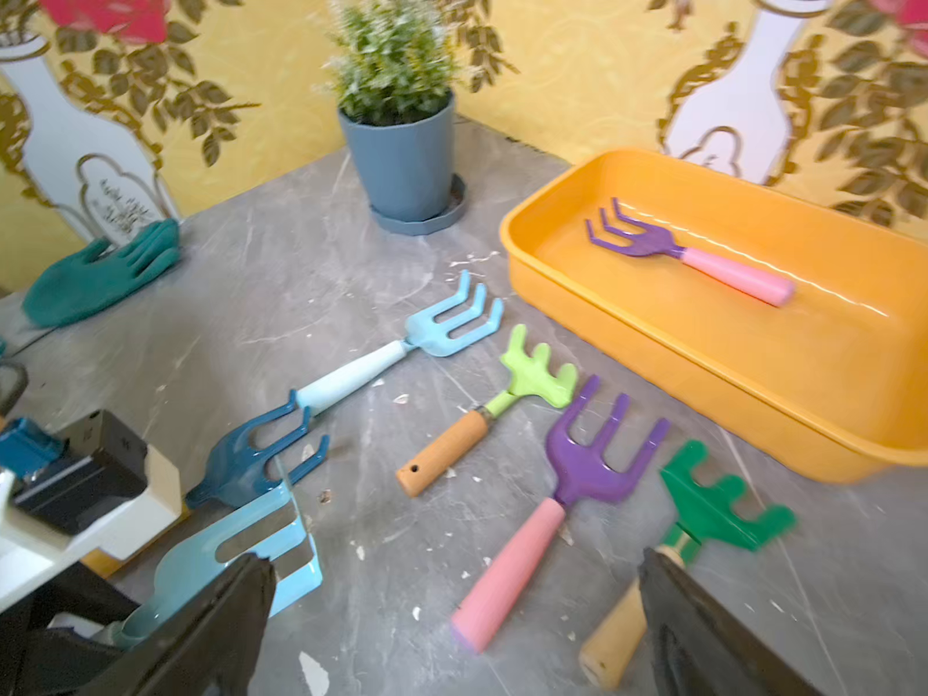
- Image-frame vertical shift to point the jaws at the pink handle at [484, 610]: down
- the pink handle at [484, 610] left/right from fingers (centimeters): right by 2.6
- L/R of the hand rake at [708, 520] w.r.t. gripper: right
